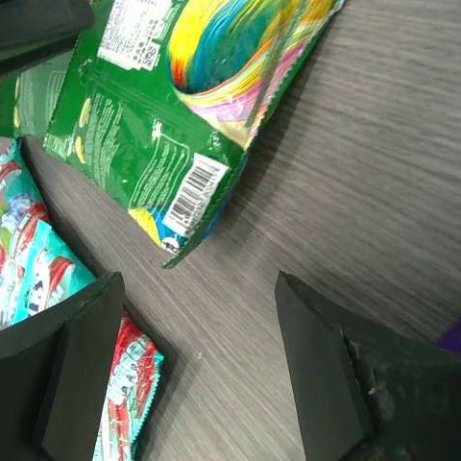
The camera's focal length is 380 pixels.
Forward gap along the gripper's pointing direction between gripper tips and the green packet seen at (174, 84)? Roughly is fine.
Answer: 3in forward.
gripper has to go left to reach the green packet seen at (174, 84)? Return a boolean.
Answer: true
